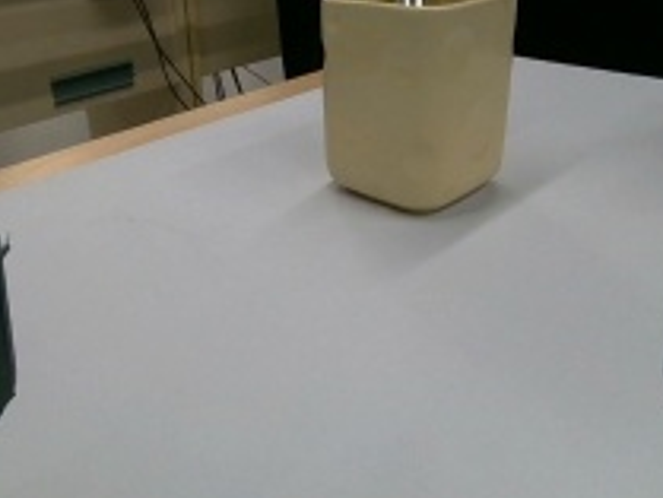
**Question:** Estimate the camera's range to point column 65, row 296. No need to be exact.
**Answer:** roughly 12 inches

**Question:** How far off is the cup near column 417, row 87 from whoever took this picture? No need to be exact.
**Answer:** roughly 13 inches

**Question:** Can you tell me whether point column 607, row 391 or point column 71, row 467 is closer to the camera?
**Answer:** point column 71, row 467

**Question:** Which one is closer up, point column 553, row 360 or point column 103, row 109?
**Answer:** point column 553, row 360

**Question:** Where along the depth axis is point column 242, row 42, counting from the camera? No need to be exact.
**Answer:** roughly 68 inches

